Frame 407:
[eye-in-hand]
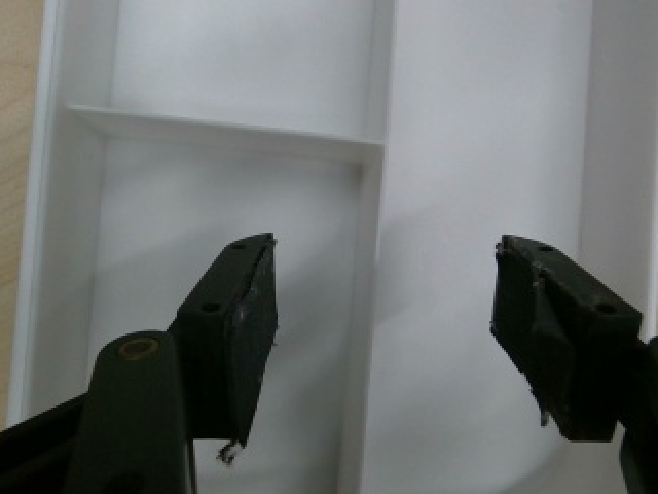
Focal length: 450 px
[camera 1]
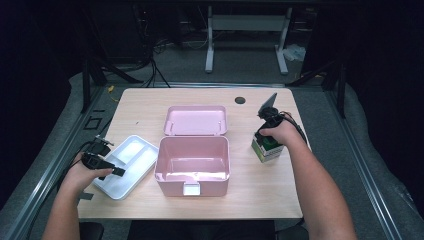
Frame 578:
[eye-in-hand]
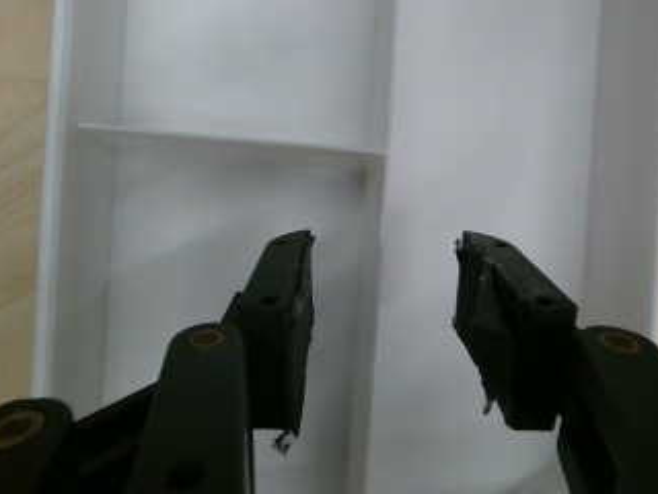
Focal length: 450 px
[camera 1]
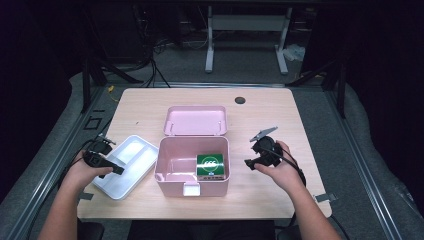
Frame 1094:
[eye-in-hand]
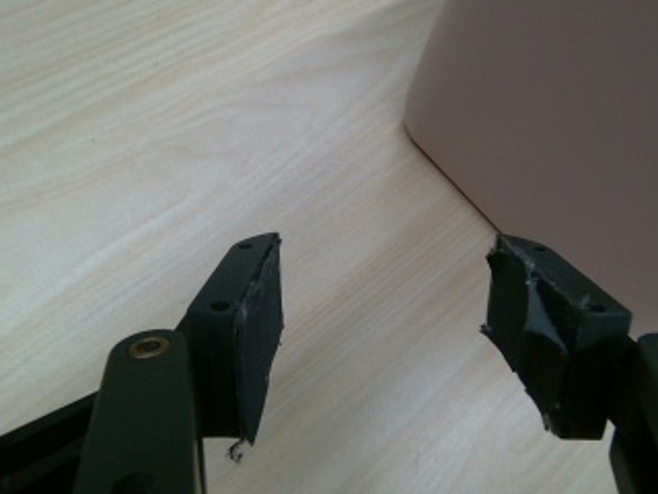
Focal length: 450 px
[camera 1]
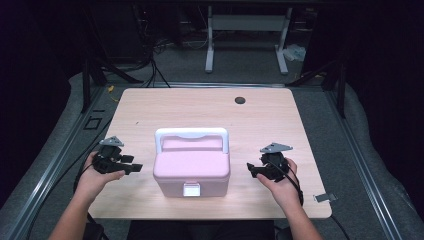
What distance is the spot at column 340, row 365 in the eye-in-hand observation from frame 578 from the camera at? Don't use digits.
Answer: fifteen centimetres
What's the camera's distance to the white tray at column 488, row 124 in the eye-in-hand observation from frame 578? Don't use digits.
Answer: fifteen centimetres
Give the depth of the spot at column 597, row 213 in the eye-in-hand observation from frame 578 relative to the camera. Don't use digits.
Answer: fifteen centimetres
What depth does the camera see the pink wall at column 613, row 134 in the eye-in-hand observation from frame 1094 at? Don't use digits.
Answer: thirteen centimetres
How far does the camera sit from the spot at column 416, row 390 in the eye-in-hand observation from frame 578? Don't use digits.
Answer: fifteen centimetres
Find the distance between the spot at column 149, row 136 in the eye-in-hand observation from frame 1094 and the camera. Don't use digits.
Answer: nineteen centimetres
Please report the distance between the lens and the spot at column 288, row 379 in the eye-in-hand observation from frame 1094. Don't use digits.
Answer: seventeen centimetres
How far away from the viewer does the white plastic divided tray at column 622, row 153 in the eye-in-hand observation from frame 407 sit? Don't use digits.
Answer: fifteen centimetres
